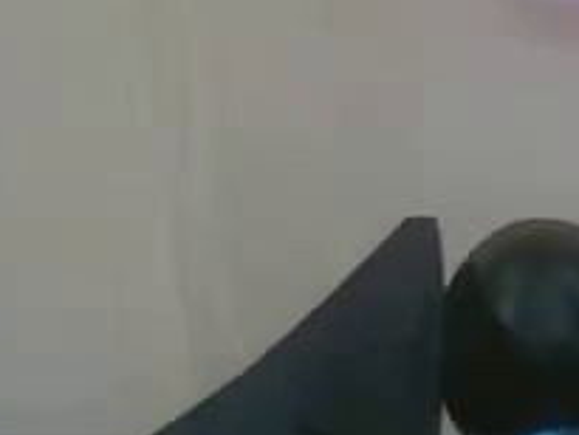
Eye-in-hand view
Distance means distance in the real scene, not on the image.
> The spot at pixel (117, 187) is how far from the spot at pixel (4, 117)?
2.5 centimeters
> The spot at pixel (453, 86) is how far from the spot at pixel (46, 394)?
8.4 centimeters
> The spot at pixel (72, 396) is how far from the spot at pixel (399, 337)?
9.5 centimeters
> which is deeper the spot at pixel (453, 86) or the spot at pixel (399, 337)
the spot at pixel (453, 86)
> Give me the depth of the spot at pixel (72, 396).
16.3 centimeters
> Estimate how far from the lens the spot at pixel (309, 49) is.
16.1 centimeters
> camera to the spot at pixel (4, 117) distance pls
17.3 centimeters
